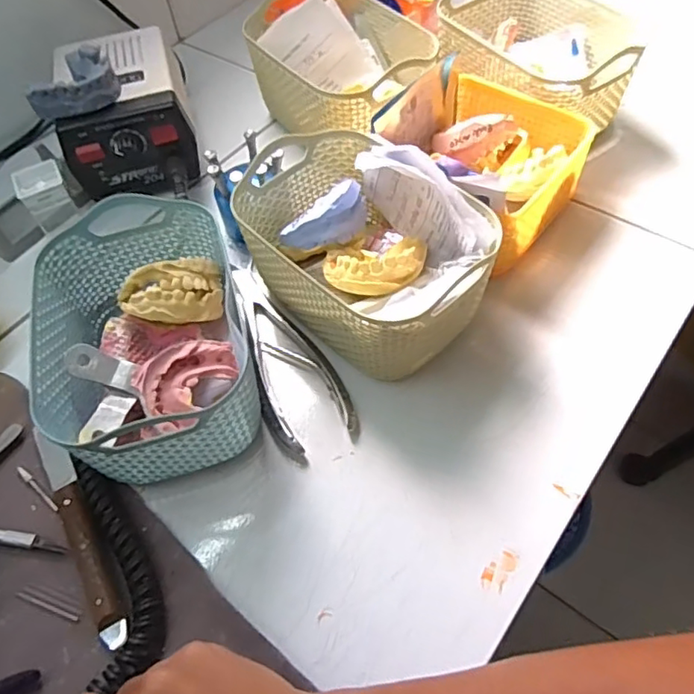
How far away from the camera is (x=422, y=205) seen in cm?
40.2

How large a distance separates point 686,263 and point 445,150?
19.9cm

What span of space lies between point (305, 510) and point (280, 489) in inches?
0.83

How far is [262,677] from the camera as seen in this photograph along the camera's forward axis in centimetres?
25.2

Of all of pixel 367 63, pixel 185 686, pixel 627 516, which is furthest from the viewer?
pixel 627 516

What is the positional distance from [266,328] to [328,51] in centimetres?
25.5

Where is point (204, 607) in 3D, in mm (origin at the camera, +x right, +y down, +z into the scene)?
(-78, 143, 321)

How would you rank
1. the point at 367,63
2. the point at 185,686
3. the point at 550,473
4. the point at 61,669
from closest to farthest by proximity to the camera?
the point at 185,686 → the point at 61,669 → the point at 550,473 → the point at 367,63

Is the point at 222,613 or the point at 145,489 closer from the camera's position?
the point at 222,613

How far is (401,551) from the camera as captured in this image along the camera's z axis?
339 mm

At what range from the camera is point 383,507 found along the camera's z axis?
13.93 inches

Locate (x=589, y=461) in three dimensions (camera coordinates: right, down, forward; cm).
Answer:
(14.9, 7.0, 35.9)

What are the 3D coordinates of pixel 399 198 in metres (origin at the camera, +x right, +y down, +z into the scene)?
(0.038, -0.106, 0.417)

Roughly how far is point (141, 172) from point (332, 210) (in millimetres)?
199

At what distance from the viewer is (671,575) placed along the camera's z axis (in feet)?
3.547

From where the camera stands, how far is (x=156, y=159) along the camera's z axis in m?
0.487

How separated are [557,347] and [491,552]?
151 millimetres

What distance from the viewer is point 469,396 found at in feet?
1.282

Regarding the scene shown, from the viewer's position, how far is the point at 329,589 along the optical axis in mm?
328

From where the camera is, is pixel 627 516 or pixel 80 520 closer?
pixel 80 520

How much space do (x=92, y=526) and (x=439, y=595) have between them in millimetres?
201

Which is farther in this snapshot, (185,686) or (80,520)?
(80,520)

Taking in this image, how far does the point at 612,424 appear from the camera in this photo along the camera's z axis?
1.215ft
